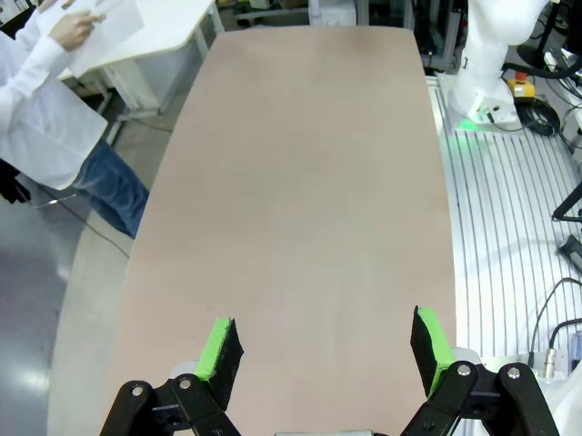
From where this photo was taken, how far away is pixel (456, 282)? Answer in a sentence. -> In this image, the depth of pixel (456, 282) is roughly 634 mm.
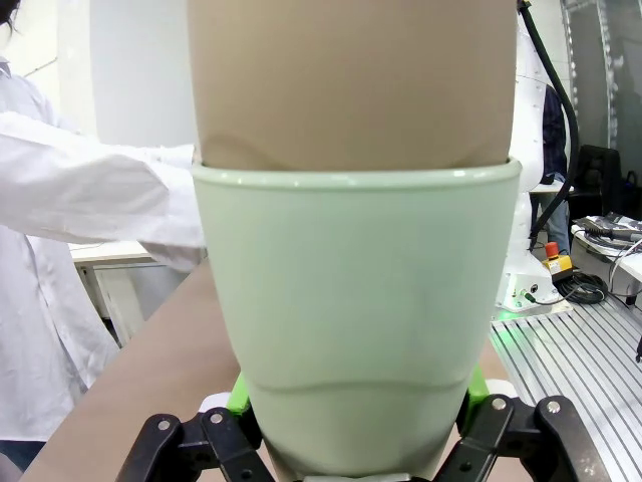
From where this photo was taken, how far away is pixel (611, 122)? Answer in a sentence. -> In this image, the depth of pixel (611, 122) is roughly 2489 mm.
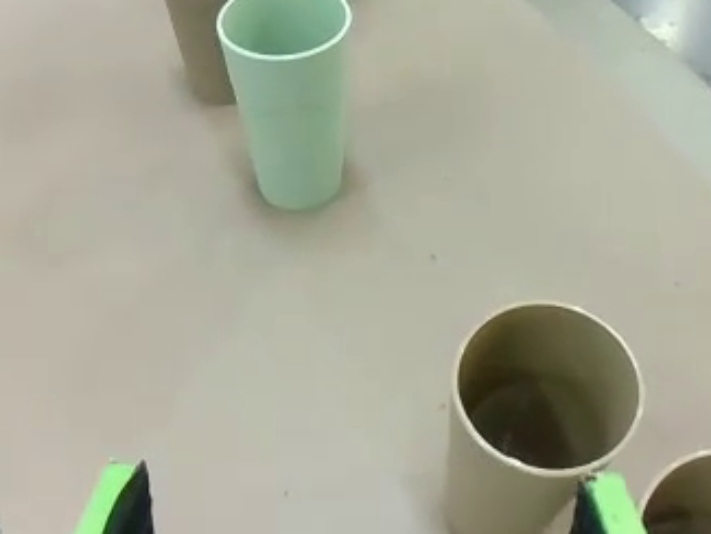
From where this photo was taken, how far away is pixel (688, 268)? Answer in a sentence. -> In this image, the depth of pixel (688, 268) is roughly 571 mm.
